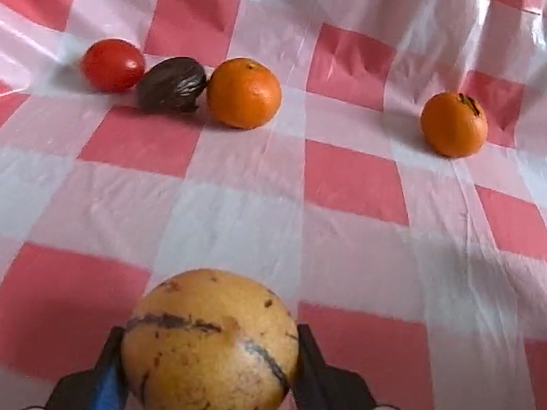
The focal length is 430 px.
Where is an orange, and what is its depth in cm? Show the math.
Position in the image: (244, 93)
Edge pixels: (207, 85), (281, 104)
Apparent size = sqrt((281 - 207)^2 + (104 - 85)^2) = 76 px
True size: about 4.1 cm
Depth = focal length * true size / apparent size = 430 * 4.1 / 76 = 23.2 cm
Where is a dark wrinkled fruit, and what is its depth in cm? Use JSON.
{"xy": [171, 84], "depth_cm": 21.9}
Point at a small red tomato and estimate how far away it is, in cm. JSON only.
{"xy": [113, 63], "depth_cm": 23.1}
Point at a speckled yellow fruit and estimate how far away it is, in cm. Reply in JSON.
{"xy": [209, 350], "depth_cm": 8.9}
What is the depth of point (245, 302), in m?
0.10
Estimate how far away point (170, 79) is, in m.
0.22
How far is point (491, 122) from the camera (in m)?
0.27
